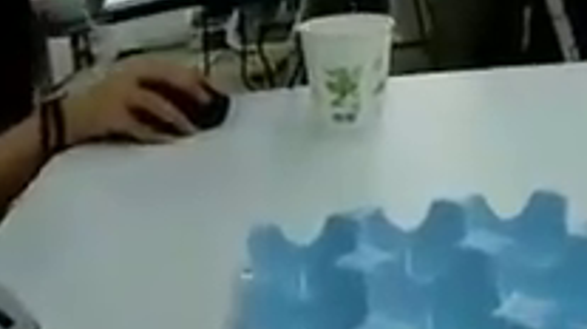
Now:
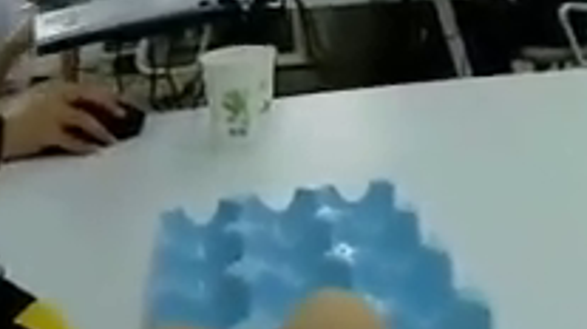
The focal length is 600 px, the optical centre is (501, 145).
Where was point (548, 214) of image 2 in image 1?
out of view
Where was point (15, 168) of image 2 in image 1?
[75, 155]
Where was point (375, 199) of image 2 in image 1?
[540, 217]
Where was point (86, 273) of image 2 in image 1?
[149, 300]
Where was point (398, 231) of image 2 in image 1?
[578, 266]
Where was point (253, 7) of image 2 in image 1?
out of view
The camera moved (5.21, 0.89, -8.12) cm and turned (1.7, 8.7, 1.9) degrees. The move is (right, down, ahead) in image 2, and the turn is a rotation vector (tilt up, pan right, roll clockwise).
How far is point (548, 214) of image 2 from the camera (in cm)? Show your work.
Same point in image 1: out of view, so can't triangulate
Estimated depth ≈ 41.1 cm
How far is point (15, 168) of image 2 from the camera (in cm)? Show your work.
Same point in image 1: (75, 155)
Lens distortion: too large to triangulate
Estimated depth ≈ 42.3 cm
